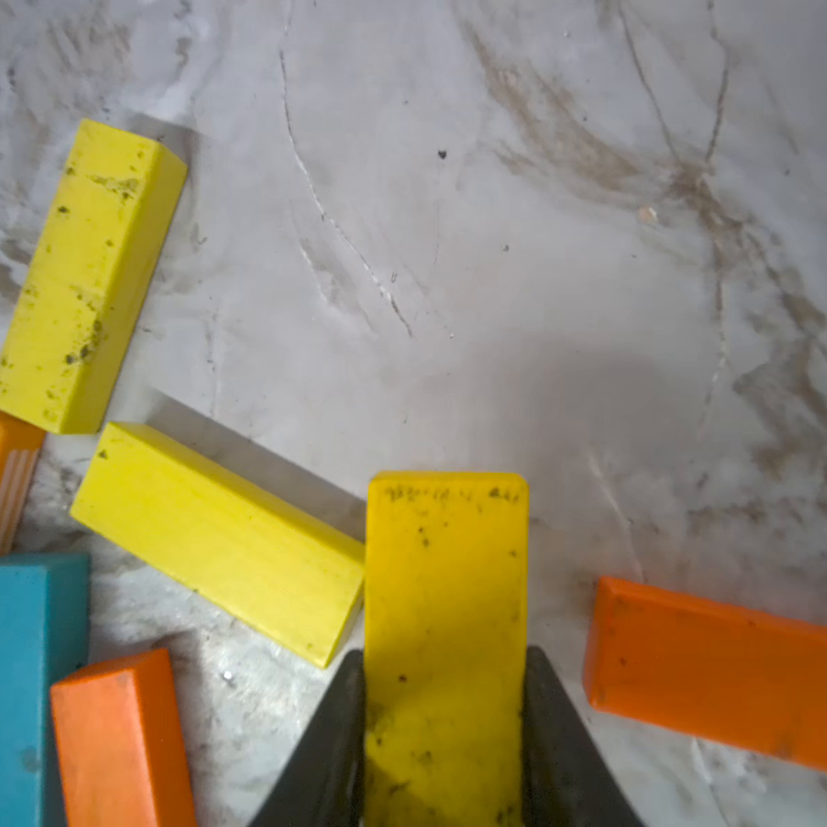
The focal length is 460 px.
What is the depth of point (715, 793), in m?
0.124
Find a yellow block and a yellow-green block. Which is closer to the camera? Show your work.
Yellow block: pixel (448, 524), depth ≈ 8.3 cm
Yellow-green block: pixel (172, 506), depth ≈ 13.3 cm
Comparison: 8.3 < 13.3
Closer: yellow block
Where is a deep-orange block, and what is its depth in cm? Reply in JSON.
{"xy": [112, 704], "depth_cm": 13.2}
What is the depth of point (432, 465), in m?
0.139
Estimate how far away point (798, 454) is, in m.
0.126
